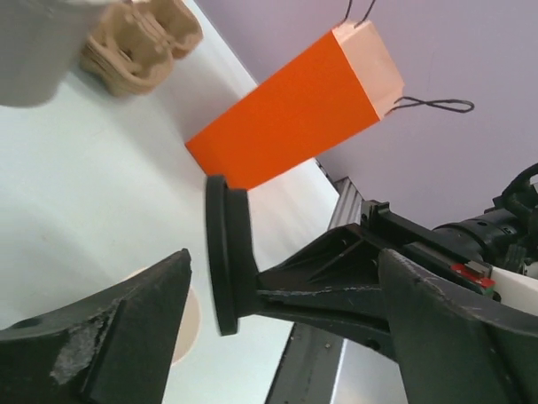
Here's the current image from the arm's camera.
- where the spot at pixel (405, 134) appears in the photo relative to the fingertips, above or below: Above.
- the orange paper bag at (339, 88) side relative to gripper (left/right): Right.
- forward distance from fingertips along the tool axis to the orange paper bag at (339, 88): 0.275 m.
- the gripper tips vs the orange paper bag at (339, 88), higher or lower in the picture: Lower.
